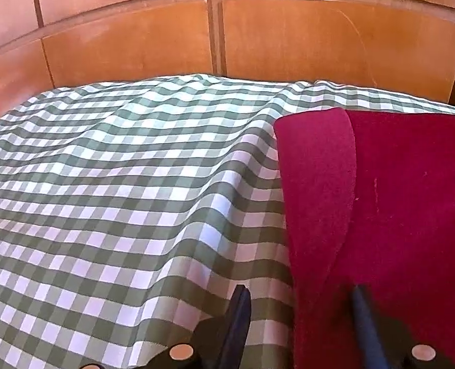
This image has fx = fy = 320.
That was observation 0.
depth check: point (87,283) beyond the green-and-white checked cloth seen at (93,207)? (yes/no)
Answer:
No
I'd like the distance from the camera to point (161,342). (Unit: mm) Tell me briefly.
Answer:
The depth of point (161,342) is 150 millimetres.
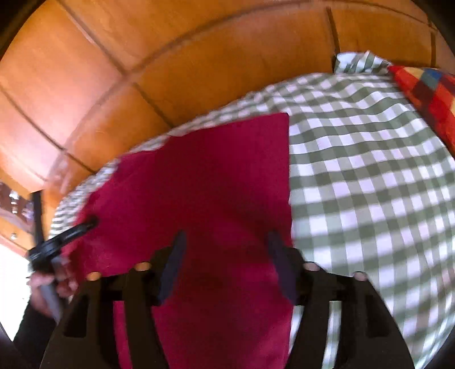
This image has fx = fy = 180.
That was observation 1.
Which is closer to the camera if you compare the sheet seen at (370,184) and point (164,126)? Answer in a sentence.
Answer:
Looking at the sheet seen at (370,184) and point (164,126), the camera sits closer to the sheet seen at (370,184).
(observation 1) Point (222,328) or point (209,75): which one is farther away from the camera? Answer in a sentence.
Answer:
Ranking point (222,328) and point (209,75) by depth, the farther comes out as point (209,75).
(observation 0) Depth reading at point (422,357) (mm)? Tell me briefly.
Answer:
The camera's distance to point (422,357) comes out to 60 millimetres.
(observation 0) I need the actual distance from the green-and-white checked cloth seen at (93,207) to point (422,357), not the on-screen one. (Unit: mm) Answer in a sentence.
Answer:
distance from the green-and-white checked cloth seen at (93,207) to point (422,357) is roughly 282 millimetres
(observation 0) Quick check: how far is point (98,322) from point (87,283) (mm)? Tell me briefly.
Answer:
As the crow flies, point (98,322) to point (87,283) is 37 millimetres.
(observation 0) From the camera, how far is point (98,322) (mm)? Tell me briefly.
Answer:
The image puts point (98,322) at a depth of 185 millimetres.
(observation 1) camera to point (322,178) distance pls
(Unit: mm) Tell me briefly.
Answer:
The range from the camera to point (322,178) is 159 millimetres.
